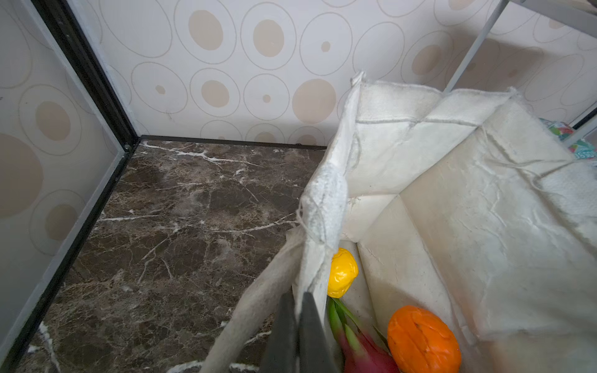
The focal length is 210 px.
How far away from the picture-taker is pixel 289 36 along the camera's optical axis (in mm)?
393

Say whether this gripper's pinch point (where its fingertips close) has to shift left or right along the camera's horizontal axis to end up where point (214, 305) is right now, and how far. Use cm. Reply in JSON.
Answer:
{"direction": "left", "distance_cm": 11.8}

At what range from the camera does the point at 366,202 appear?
0.295m

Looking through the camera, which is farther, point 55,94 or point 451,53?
point 451,53

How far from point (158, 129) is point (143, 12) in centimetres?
22.7

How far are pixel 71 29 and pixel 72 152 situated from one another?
19.0 centimetres

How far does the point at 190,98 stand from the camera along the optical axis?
0.460 m

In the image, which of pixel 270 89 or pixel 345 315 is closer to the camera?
pixel 345 315

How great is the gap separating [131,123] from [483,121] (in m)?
0.639

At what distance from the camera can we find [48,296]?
285 millimetres

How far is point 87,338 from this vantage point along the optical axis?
0.867 ft

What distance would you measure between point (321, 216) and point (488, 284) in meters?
0.213

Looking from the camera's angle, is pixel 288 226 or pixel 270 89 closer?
pixel 288 226

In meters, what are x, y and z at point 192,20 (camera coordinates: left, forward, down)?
(0.178, 0.361, -0.271)

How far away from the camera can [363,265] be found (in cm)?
32.7

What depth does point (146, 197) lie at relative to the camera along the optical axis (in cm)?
39.2

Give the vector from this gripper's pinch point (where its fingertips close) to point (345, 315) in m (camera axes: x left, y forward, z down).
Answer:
(-0.067, 0.180, 0.107)

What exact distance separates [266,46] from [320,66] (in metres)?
0.114

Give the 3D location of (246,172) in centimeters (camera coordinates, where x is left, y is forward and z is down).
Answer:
(10.9, 46.2, -3.1)

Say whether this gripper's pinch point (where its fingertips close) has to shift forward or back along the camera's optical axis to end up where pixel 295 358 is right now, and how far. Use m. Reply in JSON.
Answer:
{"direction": "back", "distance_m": 0.029}

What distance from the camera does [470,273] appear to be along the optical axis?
21.0 centimetres

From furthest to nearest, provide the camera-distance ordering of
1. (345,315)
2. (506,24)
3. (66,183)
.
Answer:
(506,24) → (66,183) → (345,315)

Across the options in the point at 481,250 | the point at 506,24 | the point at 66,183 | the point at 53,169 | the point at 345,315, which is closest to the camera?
the point at 481,250

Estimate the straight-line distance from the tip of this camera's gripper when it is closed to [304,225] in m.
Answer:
0.035

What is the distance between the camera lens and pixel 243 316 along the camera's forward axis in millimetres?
85

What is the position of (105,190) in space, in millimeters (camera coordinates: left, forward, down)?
(403, 441, 6)

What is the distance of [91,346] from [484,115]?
0.502 metres
